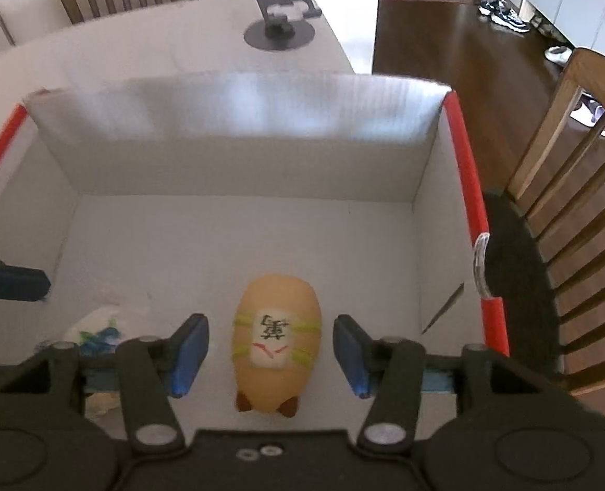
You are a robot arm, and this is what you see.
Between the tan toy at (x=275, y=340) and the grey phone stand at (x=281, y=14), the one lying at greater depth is the grey phone stand.
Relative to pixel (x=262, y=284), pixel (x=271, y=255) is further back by 57 millimeters.
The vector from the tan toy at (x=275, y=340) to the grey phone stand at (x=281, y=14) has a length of 326 millimeters.
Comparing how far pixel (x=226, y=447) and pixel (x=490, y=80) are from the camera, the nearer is pixel (x=226, y=447).
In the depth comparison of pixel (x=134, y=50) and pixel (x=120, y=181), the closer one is pixel (x=120, y=181).
